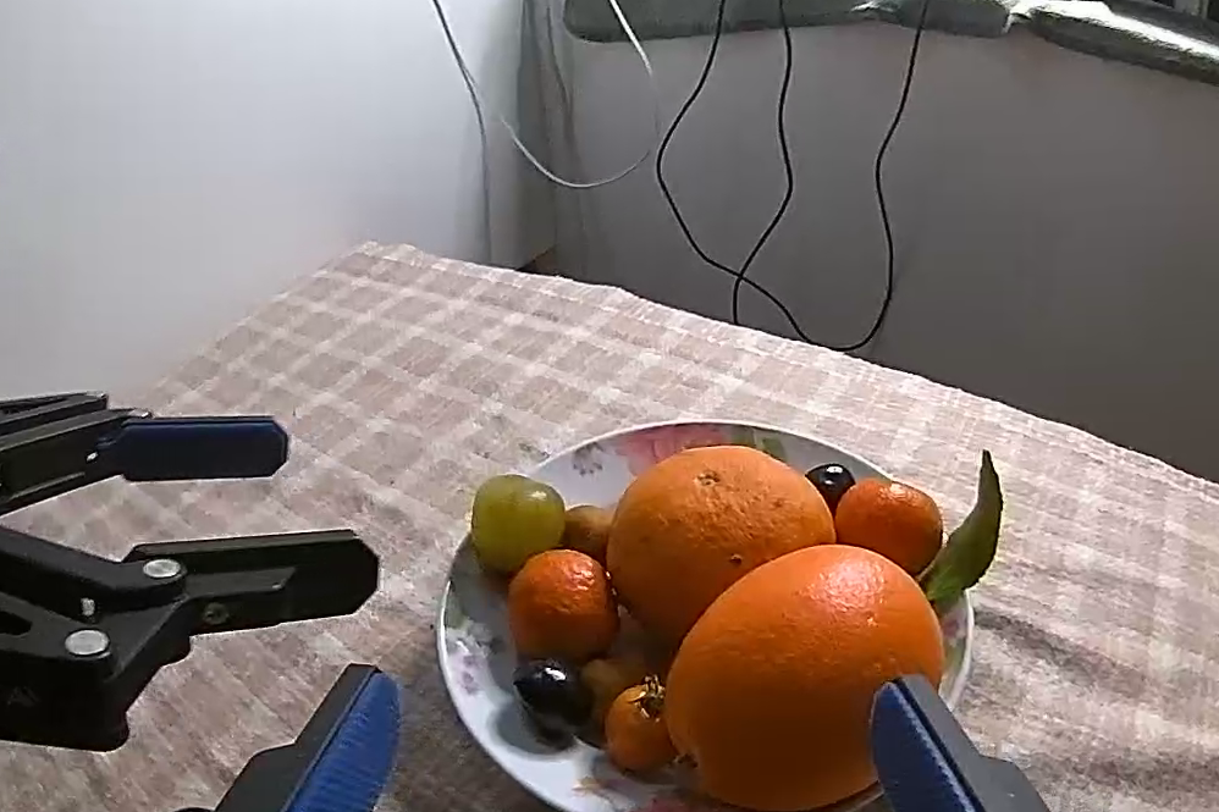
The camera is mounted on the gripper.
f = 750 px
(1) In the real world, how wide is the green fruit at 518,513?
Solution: 3.2 cm
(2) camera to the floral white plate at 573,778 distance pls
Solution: 20.1 cm
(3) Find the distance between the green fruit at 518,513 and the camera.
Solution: 24.8 cm
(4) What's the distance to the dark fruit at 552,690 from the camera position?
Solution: 21.2 cm
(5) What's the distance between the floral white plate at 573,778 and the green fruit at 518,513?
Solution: 9.0 cm
